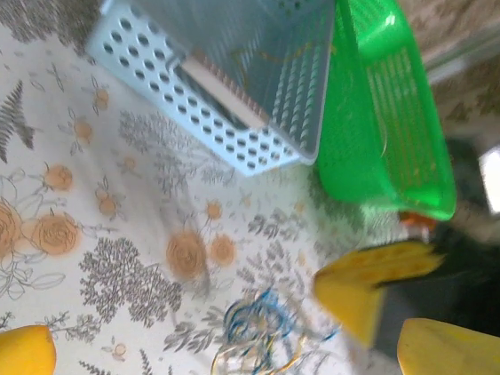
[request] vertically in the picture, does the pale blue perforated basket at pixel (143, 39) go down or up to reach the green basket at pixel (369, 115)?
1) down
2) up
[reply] 1
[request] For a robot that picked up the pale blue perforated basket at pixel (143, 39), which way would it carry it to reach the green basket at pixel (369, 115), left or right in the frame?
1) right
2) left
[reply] 1
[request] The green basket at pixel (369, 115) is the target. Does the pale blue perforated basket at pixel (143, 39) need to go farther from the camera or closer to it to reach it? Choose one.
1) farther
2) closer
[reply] 1
